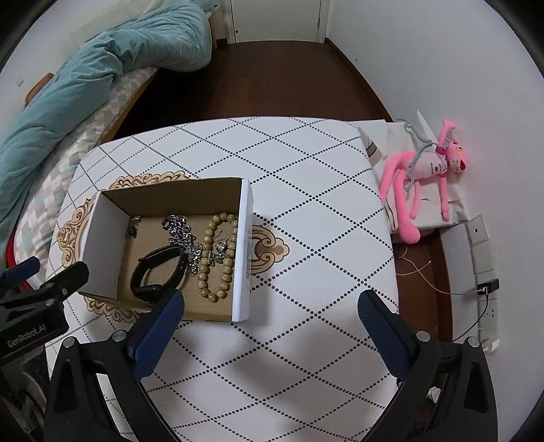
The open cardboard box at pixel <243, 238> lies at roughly 15.9 cm from the camera.
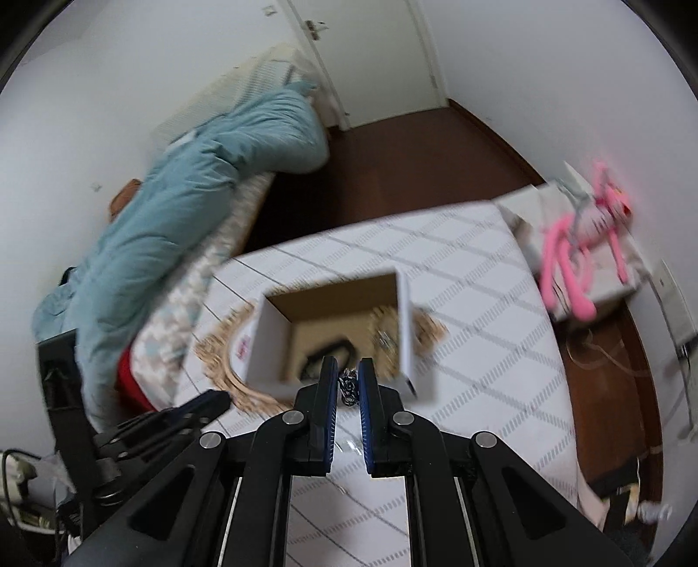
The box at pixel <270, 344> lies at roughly 33.2 cm from the camera.
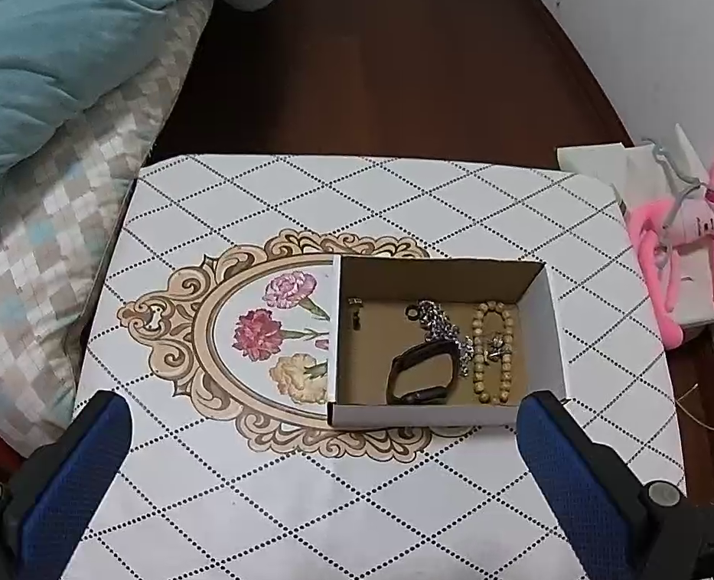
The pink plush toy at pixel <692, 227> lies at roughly 74.5 cm from the camera.
